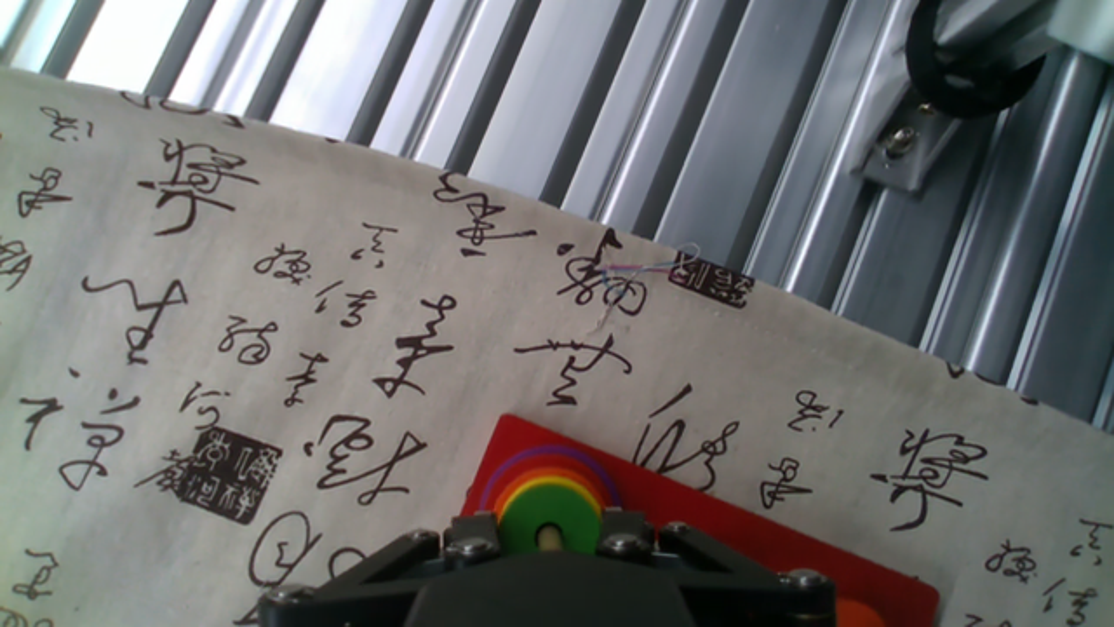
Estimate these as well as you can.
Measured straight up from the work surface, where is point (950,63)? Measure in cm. Its height is 5.0 centimetres.
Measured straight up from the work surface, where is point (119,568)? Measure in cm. It's 0.0 centimetres up.
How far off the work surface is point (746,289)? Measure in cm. Its height is 1.8 centimetres.
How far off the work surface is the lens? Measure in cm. It's 30.6 centimetres up.
